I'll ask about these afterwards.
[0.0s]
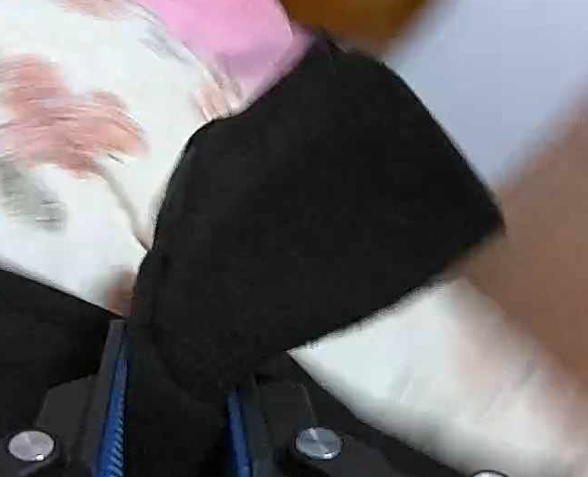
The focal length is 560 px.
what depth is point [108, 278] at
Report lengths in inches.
11 inches
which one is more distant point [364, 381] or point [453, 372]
point [453, 372]
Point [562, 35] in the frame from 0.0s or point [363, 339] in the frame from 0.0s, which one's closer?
point [363, 339] in the frame from 0.0s
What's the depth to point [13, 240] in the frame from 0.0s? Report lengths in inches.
9 inches
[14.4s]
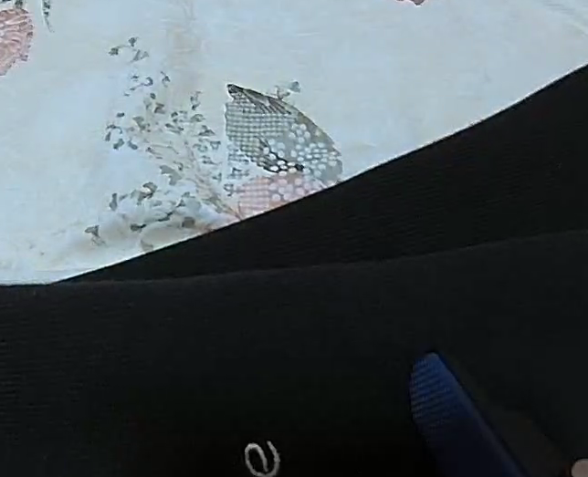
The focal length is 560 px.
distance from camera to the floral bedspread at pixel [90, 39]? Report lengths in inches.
9 inches
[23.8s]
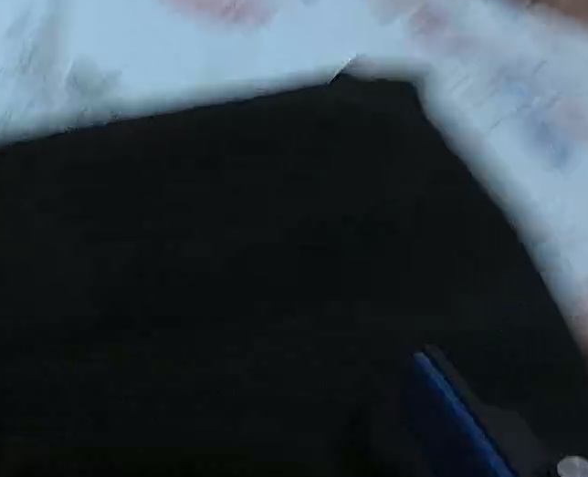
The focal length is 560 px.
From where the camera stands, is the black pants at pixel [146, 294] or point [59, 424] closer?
point [59, 424]
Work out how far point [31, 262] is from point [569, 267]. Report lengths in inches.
13 inches
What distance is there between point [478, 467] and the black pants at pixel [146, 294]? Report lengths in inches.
4 inches
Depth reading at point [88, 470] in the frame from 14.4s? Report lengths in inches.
4 inches
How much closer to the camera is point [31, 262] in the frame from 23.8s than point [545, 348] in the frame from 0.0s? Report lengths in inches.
44 inches
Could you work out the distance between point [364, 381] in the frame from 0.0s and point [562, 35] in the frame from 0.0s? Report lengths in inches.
69 inches
